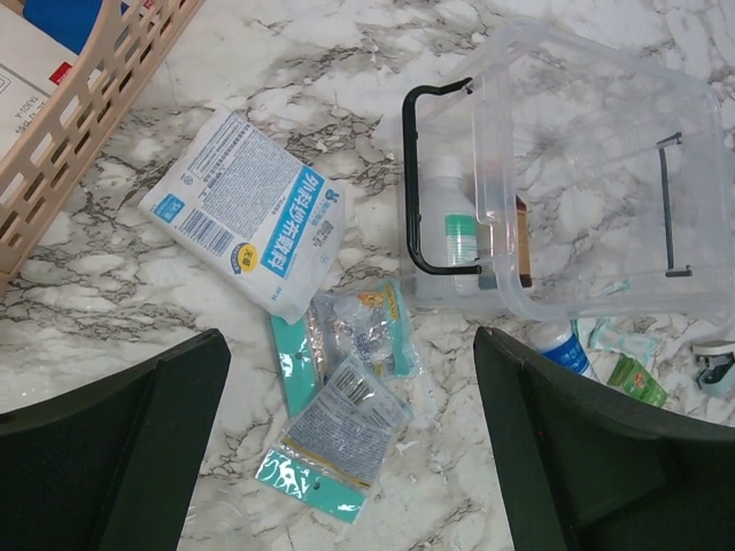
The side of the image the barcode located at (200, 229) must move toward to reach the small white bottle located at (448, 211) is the right.
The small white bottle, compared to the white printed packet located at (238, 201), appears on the right side in the image.
